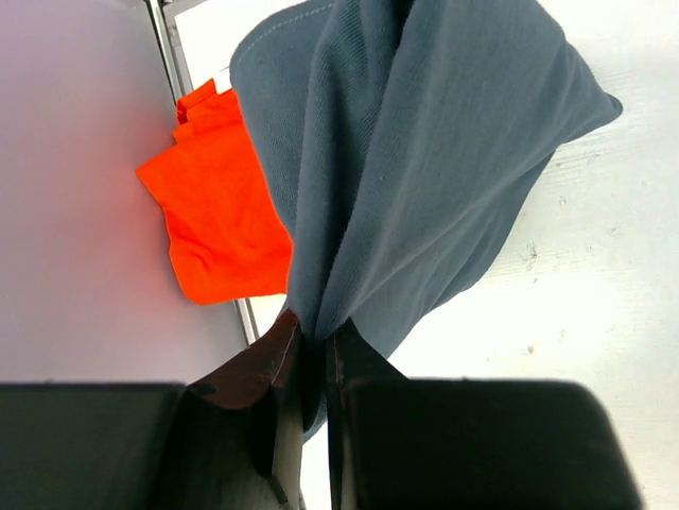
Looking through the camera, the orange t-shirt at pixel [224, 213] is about 16.1 inches away.
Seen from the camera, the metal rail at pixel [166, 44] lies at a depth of 17.2 inches.
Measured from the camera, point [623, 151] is 11.9 inches away.
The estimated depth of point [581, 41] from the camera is 11.6 inches.
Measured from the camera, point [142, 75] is 17.6 inches away.
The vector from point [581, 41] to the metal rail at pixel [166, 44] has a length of 15.4 inches.
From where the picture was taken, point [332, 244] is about 4.9 inches away.
